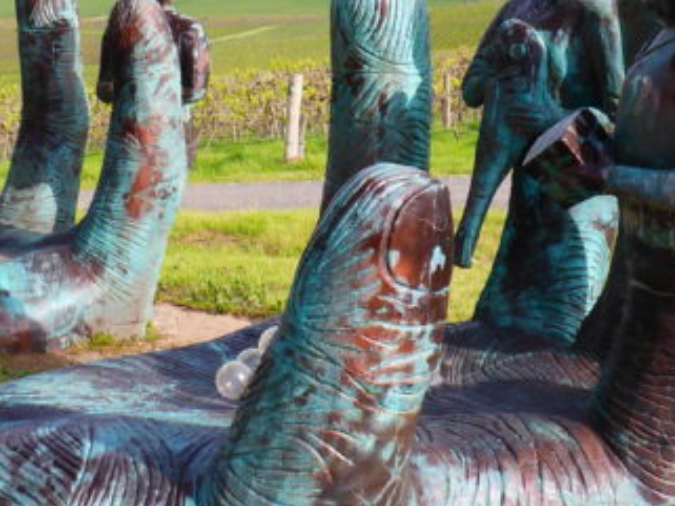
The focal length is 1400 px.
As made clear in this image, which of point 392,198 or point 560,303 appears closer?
point 392,198

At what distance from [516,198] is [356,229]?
193 centimetres

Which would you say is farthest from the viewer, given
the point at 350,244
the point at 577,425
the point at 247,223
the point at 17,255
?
the point at 247,223

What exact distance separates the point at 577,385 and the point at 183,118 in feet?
9.61

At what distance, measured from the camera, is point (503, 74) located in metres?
5.02

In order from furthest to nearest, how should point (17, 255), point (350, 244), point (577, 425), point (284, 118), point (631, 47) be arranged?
point (284, 118)
point (17, 255)
point (631, 47)
point (577, 425)
point (350, 244)

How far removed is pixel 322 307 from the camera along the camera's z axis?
347cm

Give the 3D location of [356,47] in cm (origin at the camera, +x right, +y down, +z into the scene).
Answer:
(7, -77, 519)

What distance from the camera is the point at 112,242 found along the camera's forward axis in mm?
6812

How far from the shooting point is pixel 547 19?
506 centimetres

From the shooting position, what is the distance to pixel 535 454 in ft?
13.1

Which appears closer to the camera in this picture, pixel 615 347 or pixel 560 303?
pixel 615 347

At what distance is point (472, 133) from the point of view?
73.7ft

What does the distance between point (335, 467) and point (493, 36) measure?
7.11 ft

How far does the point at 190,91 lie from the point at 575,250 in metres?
2.77

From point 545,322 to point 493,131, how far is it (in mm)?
729

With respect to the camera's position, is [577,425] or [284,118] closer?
[577,425]

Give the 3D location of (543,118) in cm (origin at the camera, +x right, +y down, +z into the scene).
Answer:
(72, -48, 494)

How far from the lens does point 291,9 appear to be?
60978 mm

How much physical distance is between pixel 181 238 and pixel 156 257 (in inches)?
164

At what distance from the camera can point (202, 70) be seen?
7.27 metres

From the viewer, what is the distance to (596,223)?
5218 millimetres

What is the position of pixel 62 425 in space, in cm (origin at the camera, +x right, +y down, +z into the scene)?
(-75, 47, 380)
